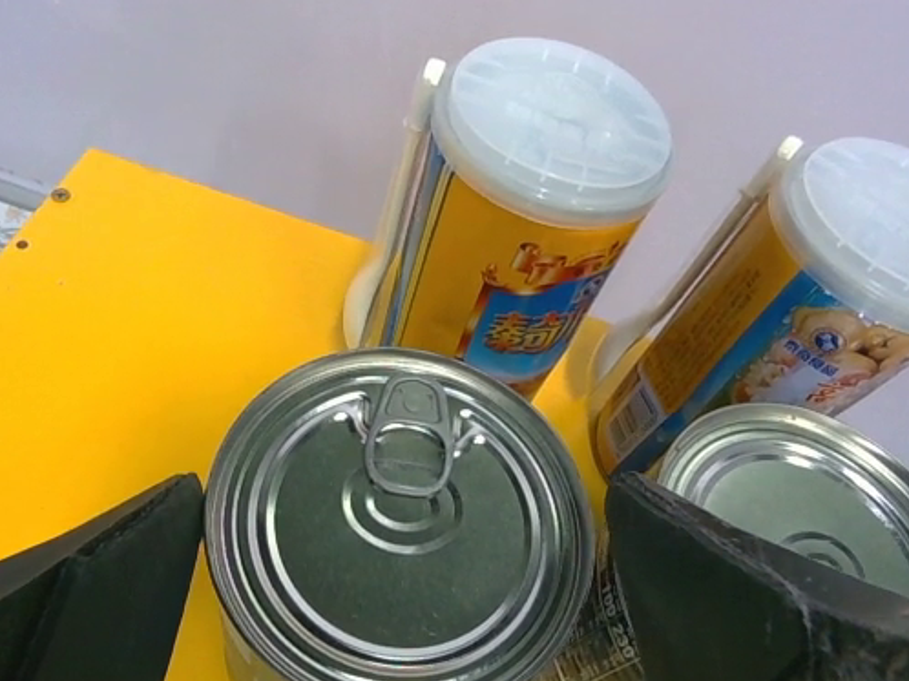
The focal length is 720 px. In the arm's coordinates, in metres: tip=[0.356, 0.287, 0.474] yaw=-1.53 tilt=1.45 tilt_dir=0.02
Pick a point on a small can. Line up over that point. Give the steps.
Small can: pixel (404, 537)
Spot straight below the gripper: (395, 506)
Error right in the picture: about 0.003 m
Error up in the picture: about -0.008 m
Picture right, in the arm's axes = (cos(yaw), sin(yaw)) = (cos(-1.53), sin(-1.53)) = (0.041, -0.999)
Picture up, in the arm's axes = (-sin(yaw), cos(yaw)) = (0.999, 0.041)
Move = error right * picture right + error up * picture up = 0.003 * (0.041, -0.999) + (-0.008) * (0.999, 0.041) = (-0.008, -0.003) m
New position = tip + move = (0.356, 0.287) + (-0.008, -0.003) = (0.348, 0.284) m
Length of the move = sqrt((-0.008)^2 + (-0.003)^2) = 0.009 m
Lined up to begin with (within 0.02 m)? 0.009 < 0.02, so yes
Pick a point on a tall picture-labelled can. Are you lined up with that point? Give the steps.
Tall picture-labelled can: pixel (537, 178)
Spot straight below the gripper: (395, 506)
Error right in the picture: about 0.029 m
Error up in the picture: about 0.072 m
Picture right, in the arm's axes = (cos(yaw), sin(yaw)) = (cos(-1.53), sin(-1.53)) = (0.041, -0.999)
Picture up, in the arm's axes = (-sin(yaw), cos(yaw)) = (0.999, 0.041)
Move = error right * picture right + error up * picture up = 0.029 * (0.041, -0.999) + 0.072 * (0.999, 0.041) = (0.073, -0.026) m
New position = tip + move = (0.356, 0.287) + (0.073, -0.026) = (0.429, 0.261) m
Length of the move = sqrt(0.073^2 + (-0.026)^2) = 0.077 m
Lined up (within 0.02 m)? 0.077 >= 0.02, so no
